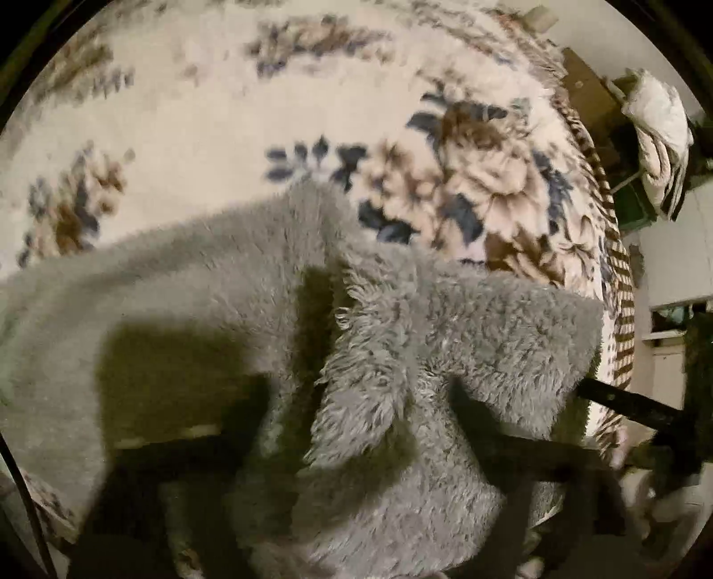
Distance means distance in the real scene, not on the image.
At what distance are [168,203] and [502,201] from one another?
0.997 feet

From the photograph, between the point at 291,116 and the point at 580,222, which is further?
the point at 580,222

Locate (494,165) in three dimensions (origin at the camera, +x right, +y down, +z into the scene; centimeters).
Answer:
(15.3, -15.2, 24.8)

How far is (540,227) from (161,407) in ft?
1.278

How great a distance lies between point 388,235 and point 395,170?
63 mm

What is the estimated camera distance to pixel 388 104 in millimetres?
226

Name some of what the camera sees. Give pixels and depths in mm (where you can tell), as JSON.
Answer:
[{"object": "bundled white cloth", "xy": [660, 129]}, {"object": "cream floral blanket", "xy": [201, 112], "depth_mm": 173}, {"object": "pants", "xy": [446, 339], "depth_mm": 137}]

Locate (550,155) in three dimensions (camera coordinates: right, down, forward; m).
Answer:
(0.292, -0.221, 0.292)

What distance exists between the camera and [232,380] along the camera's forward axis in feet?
0.506

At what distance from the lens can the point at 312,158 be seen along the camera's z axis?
0.633ft

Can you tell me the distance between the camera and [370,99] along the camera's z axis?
22.1 cm

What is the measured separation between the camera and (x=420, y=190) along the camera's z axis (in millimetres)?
213

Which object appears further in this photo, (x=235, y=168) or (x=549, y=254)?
(x=549, y=254)

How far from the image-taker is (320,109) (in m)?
0.204

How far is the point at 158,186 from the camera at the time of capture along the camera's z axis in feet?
0.516

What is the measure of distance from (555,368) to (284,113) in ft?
0.969

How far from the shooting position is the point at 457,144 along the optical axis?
23.8 centimetres

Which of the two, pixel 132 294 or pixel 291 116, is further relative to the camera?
pixel 291 116
